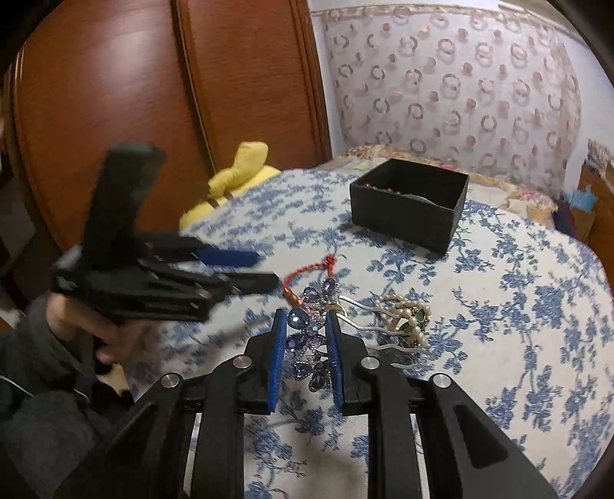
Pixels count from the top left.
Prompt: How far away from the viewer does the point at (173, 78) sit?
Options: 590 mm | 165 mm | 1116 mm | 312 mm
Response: 590 mm

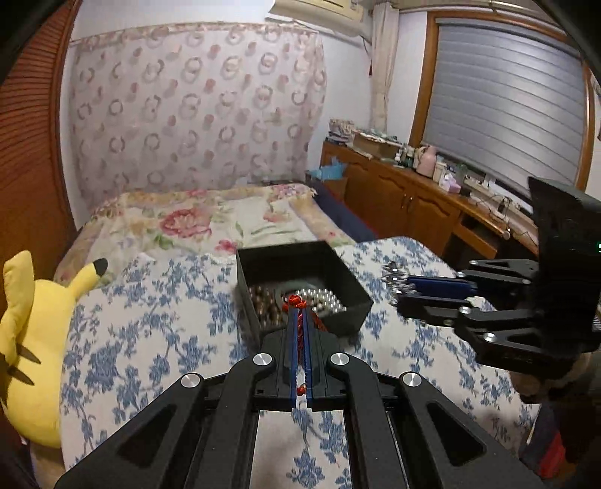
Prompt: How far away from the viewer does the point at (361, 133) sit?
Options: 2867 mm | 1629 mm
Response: 1629 mm

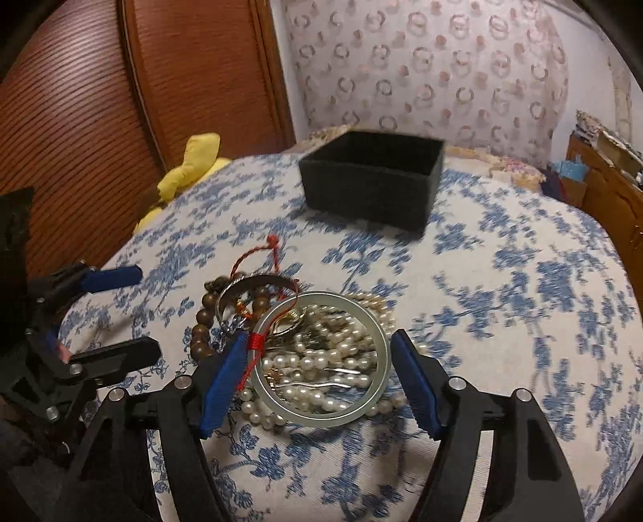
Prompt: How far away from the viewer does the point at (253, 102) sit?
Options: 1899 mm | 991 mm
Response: 991 mm

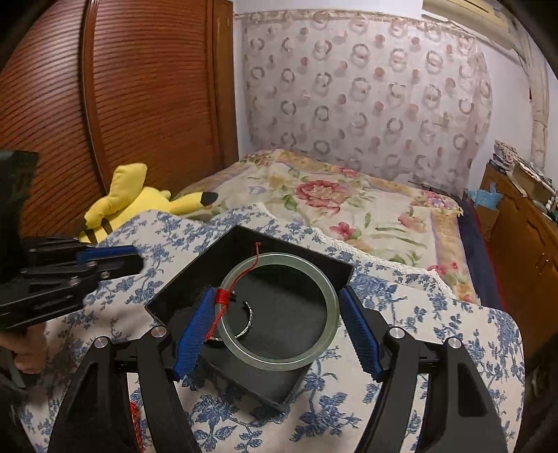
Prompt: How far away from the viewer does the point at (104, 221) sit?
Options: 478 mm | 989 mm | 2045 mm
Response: 478 mm

